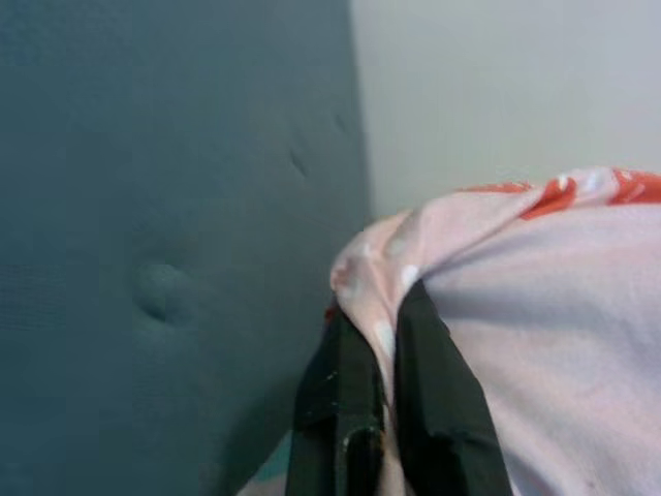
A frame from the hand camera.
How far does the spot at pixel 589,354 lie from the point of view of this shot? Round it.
9 centimeters

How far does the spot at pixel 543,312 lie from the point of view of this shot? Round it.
10 centimeters

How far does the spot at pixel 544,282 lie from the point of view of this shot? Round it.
10 centimeters

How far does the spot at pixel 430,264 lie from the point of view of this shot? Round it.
10 centimeters

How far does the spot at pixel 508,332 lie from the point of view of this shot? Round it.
10 centimeters

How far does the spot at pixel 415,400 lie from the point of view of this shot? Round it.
7 centimeters

